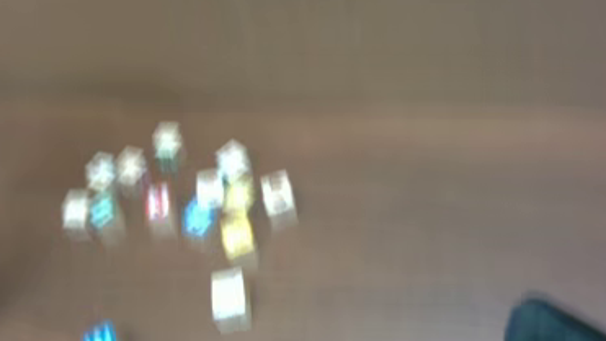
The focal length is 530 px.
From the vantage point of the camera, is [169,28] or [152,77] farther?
[152,77]

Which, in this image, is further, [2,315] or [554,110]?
[554,110]

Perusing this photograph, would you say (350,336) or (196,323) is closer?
(350,336)

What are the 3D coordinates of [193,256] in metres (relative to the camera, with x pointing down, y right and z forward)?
(0.094, -0.121, 0.582)

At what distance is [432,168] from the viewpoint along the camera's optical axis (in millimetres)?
610

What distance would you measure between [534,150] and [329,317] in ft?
0.965

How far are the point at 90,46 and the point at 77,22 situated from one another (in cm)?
4.3

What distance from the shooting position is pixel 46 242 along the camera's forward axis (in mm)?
635

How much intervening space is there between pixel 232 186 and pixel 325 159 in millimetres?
122

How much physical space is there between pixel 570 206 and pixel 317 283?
10.17 inches

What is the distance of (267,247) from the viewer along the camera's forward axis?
1.884ft

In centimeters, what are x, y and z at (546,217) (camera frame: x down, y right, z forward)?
(4.5, 23.4, 54.1)

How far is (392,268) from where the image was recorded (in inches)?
20.94

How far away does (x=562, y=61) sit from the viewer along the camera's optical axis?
23.11 inches

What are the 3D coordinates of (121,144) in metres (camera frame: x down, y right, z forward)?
(-0.037, -0.263, 0.746)

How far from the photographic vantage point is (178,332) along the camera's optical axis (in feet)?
1.711

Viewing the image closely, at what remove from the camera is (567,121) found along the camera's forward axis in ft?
2.046

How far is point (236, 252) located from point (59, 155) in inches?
14.01

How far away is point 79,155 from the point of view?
2.445 feet

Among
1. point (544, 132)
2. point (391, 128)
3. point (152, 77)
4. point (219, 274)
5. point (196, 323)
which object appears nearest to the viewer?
point (196, 323)

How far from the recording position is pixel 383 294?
0.514 meters

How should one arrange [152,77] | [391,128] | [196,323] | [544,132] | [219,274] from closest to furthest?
1. [196,323]
2. [219,274]
3. [544,132]
4. [391,128]
5. [152,77]

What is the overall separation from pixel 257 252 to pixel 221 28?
0.979 ft
